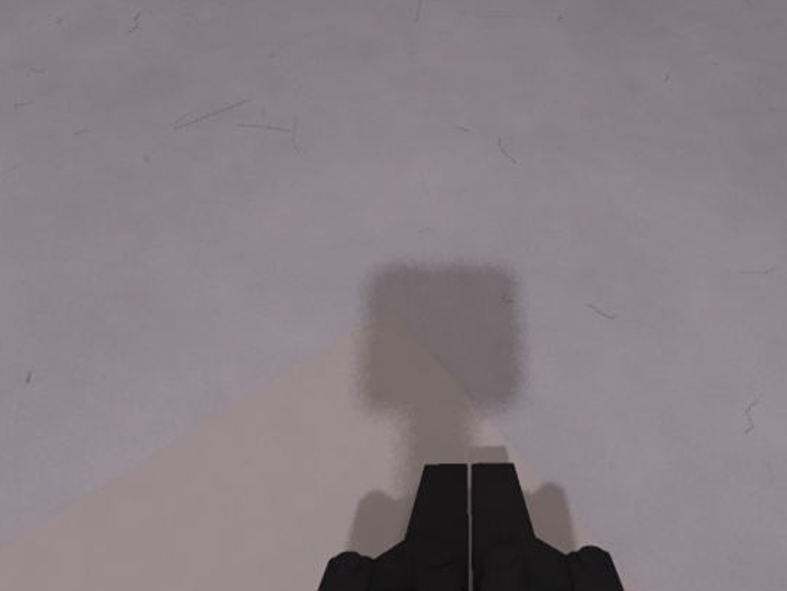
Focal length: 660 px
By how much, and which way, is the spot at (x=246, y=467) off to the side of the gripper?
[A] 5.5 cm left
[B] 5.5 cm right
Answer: A
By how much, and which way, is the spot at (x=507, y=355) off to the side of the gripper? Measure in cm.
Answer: 1.1 cm right
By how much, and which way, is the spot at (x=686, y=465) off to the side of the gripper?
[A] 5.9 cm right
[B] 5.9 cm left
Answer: A
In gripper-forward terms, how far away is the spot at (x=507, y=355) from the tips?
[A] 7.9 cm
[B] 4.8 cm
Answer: B
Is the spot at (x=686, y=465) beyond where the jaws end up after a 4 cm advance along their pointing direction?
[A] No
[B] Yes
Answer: A
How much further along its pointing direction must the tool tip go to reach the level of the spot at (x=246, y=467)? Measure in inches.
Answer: 0.6 in
